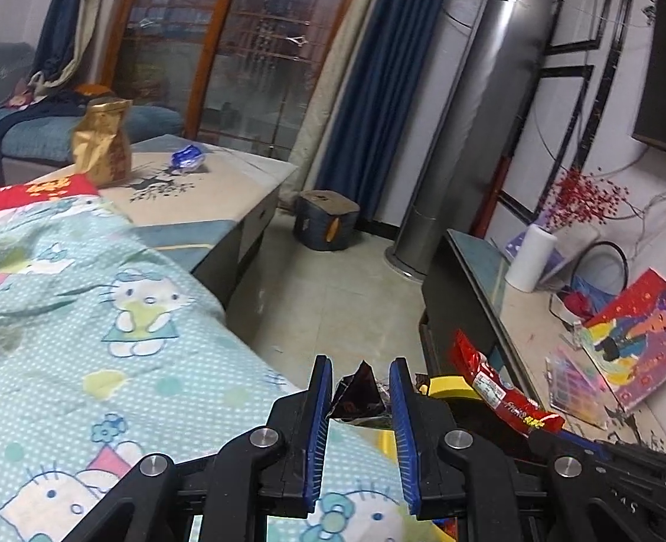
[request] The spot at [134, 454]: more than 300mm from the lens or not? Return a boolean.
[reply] False
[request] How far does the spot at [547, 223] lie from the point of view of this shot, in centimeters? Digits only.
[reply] 95.5
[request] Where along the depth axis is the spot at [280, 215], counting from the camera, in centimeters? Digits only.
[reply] 212.4
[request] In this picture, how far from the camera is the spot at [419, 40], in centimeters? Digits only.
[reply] 165.9
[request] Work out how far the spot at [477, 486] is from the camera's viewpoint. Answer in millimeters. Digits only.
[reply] 60
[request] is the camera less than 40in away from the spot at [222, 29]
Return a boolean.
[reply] False
